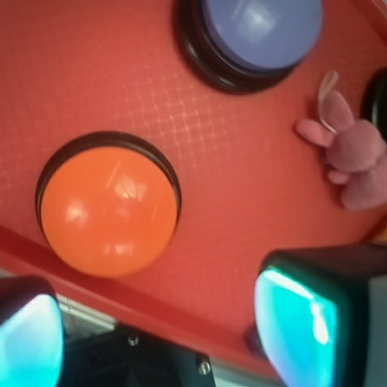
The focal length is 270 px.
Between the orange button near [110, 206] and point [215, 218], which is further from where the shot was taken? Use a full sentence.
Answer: Comparing how far point [215, 218] and the orange button near [110, 206] are from the camera, the farther is point [215, 218].
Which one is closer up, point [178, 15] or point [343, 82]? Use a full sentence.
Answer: Of point [343, 82] and point [178, 15], the one nearer the lens is point [178, 15].
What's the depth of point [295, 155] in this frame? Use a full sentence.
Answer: Point [295, 155] is at a depth of 20.0cm.
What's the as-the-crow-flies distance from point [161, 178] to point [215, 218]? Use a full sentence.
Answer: The direct distance between point [161, 178] and point [215, 218] works out to 6.9cm.
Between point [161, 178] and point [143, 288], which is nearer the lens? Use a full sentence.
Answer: Comparing point [143, 288] and point [161, 178], the smaller distance from the camera belongs to point [161, 178].
